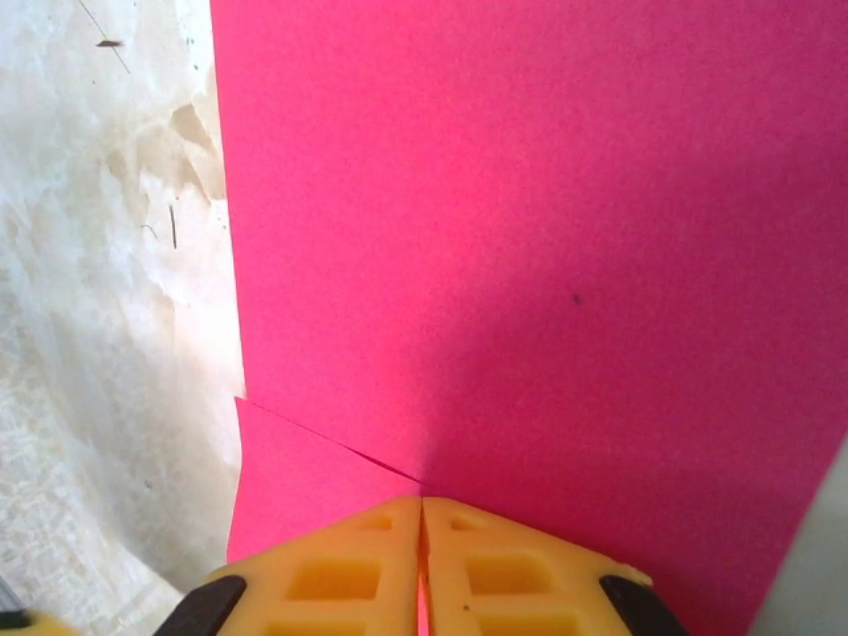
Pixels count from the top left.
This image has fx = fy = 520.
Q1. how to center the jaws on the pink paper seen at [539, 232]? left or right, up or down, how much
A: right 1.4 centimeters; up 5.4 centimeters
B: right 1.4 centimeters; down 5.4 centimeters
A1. A: right 1.4 centimeters; up 5.4 centimeters

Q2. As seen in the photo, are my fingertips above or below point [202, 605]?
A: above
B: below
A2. A: above

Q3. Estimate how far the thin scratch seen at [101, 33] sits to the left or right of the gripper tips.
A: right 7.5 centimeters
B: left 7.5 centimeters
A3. B: left 7.5 centimeters

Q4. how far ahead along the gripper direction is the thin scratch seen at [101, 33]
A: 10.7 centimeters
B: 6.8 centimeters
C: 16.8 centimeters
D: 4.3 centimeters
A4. B: 6.8 centimeters

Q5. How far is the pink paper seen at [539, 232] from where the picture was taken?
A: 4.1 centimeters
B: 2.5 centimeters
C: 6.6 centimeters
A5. C: 6.6 centimeters

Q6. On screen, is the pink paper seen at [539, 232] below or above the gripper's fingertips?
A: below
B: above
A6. B: above

